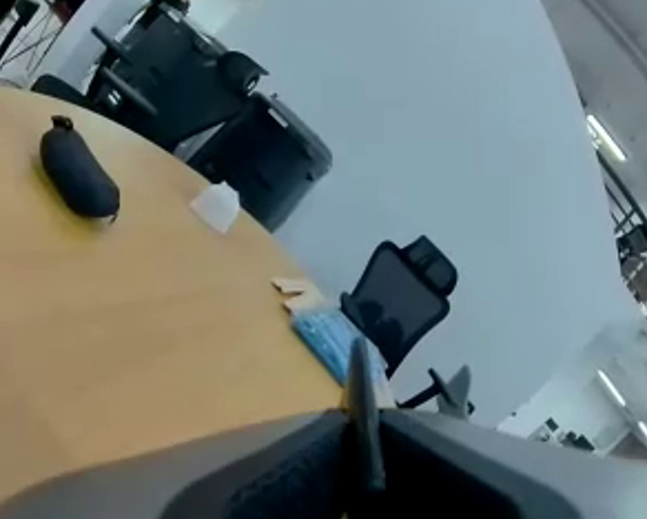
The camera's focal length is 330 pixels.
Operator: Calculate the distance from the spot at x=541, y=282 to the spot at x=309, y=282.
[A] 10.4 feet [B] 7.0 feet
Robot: B
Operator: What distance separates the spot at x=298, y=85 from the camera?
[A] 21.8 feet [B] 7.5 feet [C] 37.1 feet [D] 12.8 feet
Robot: B
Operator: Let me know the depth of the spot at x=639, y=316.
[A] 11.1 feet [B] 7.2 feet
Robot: A
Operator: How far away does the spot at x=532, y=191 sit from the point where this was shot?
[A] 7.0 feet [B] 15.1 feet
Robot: A
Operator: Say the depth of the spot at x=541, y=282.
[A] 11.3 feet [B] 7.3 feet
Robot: B
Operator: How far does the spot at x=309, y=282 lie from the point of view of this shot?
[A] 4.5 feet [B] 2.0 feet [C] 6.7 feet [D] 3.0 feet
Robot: D
